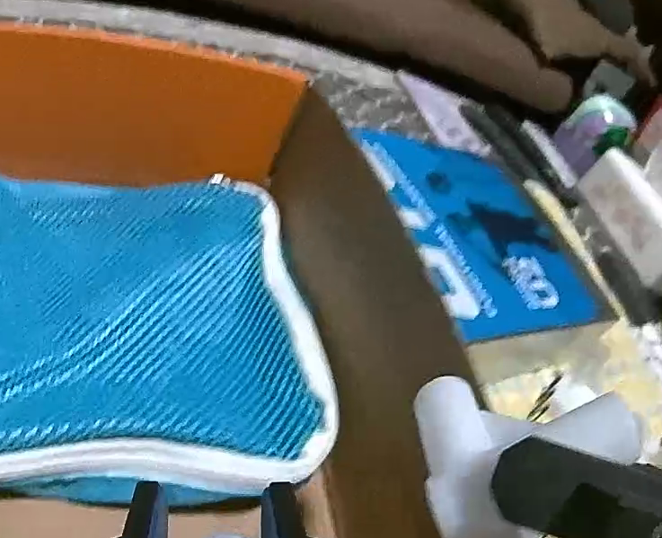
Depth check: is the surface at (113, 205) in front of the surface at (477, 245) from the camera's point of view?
yes
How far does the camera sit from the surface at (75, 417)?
15.8 cm
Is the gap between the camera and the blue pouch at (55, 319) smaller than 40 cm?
yes
